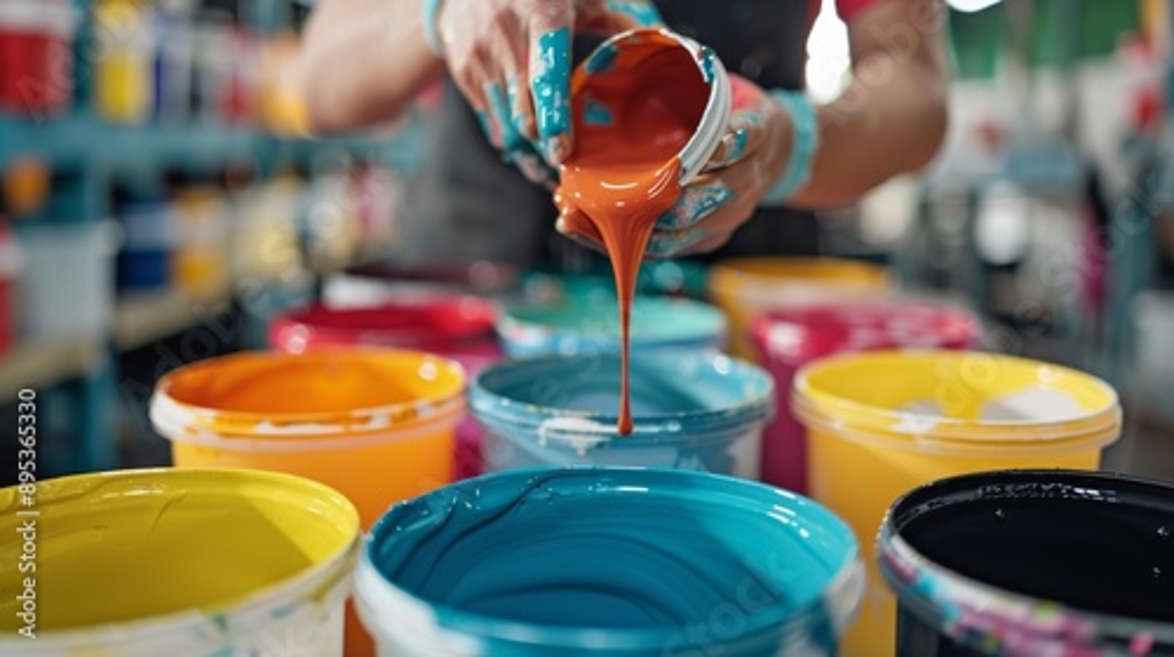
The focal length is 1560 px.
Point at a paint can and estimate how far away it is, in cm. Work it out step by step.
Position in the image: (320, 418)
Endpoints: (151, 407), (454, 428)
Apparent size = sqrt((454 - 151)**2 + (428 - 407)**2) = 304 px
Physical size ~ 15.7 cm
Distance = focal length * physical size / apparent size = 1560 * 15.7 / 304 = 80.6 cm
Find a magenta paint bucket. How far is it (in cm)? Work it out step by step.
Position in the image: (405, 332)
Endpoints: (275, 317), (487, 367)
Apparent size = sqrt((487 - 275)**2 + (367 - 317)**2) = 218 px
Physical size ~ 15.1 cm
Distance = focal length * physical size / apparent size = 1560 * 15.1 / 218 = 108.1 cm
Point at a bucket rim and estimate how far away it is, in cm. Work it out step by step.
Position in the image: (949, 428)
Endpoints: (792, 400), (1121, 421)
Apparent size = sqrt((1121 - 792)**2 + (421 - 400)**2) = 330 px
Physical size ~ 16.5 cm
Distance = focal length * physical size / apparent size = 1560 * 16.5 / 330 = 78.0 cm
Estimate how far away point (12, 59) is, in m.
1.42
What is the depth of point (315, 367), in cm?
92.4
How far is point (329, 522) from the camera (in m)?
0.69
